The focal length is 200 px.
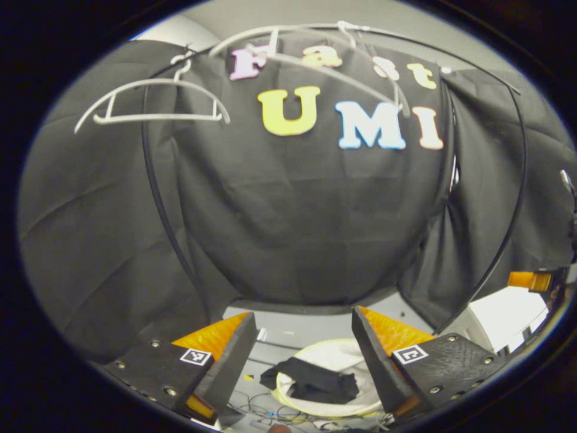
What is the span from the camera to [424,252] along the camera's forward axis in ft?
3.295

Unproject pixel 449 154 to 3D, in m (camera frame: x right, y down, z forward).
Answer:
(0.973, -0.441, 0.800)

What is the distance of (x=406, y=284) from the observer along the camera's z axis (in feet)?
3.467

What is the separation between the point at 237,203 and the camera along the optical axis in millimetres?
947

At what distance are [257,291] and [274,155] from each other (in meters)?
0.931

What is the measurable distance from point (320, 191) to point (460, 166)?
949mm

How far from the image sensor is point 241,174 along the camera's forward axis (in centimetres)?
91.6

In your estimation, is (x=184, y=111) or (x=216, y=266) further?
(x=216, y=266)

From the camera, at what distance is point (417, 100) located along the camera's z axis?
70.6 centimetres

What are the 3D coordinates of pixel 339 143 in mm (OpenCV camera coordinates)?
(249, -417, 874)

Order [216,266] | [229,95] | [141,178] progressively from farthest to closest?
1. [216,266]
2. [229,95]
3. [141,178]

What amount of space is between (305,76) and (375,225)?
1.022 metres

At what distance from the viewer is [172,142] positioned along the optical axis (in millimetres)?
845

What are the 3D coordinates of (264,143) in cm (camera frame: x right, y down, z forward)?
(-12.6, -41.4, 89.4)

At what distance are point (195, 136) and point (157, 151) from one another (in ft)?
0.722

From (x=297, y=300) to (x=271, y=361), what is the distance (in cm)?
49.6

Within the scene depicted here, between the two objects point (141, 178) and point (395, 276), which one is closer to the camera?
point (141, 178)

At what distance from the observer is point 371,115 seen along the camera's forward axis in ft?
2.642

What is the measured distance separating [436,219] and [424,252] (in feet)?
0.876

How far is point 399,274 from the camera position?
1099mm

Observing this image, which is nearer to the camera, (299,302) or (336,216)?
(336,216)

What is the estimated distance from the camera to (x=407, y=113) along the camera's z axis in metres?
0.757

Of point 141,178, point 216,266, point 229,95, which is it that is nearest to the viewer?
point 141,178
